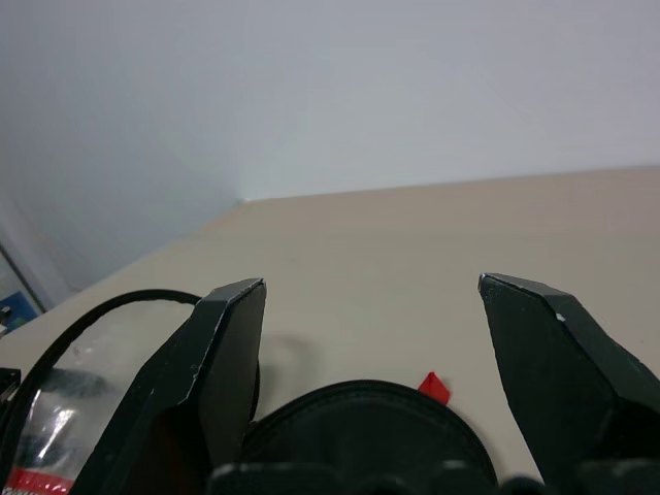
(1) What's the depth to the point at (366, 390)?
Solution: 9.9 in
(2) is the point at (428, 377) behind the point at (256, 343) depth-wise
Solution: yep
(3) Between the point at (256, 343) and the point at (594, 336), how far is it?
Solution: 2.5 in
